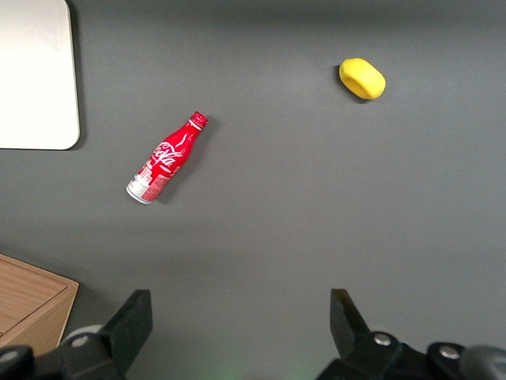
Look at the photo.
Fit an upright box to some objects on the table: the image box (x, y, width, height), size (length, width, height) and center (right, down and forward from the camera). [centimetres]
yellow lemon: [339, 58, 47, 42], [8.0, 4.7, 5.3], [18.2, -18.9, 52.0] cm
red coca-cola bottle: [126, 112, 82, 92], [18.4, 5.1, 5.4], [-14.5, -5.8, 54.2] cm

